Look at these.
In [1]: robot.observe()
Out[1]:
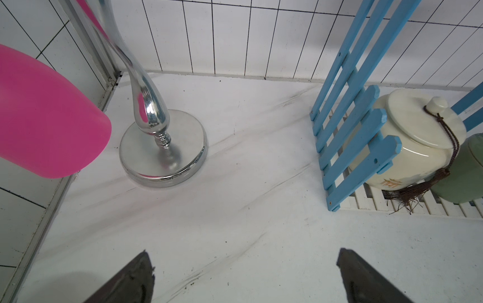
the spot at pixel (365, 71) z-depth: 24.1 cm
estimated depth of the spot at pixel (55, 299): 22.5 cm
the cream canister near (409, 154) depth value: 23.0 cm
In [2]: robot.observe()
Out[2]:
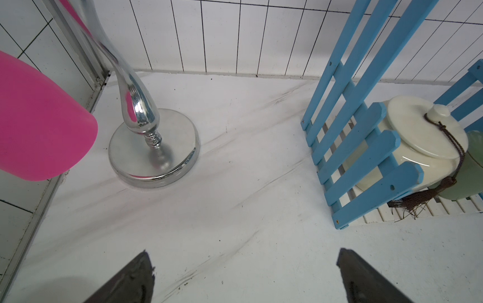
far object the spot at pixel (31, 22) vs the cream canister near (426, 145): the spot at pixel (31, 22)
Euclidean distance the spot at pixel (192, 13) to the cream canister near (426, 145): 42.9 cm
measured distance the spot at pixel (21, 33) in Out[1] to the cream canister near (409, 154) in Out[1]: 56.1 cm
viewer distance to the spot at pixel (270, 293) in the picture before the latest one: 24.9 cm
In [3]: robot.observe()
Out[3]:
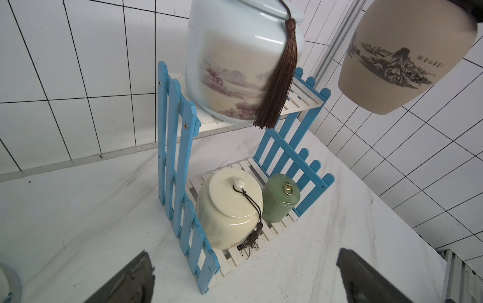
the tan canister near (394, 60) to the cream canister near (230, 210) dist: 27.6 cm
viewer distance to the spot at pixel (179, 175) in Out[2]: 30.6 cm
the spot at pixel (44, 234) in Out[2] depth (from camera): 25.2 cm
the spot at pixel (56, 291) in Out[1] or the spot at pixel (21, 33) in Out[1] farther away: the spot at pixel (21, 33) in Out[1]
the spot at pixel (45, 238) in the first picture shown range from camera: 25.7 cm
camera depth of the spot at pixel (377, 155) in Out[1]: 21.6 cm
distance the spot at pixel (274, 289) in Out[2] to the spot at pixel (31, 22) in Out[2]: 53.6 cm
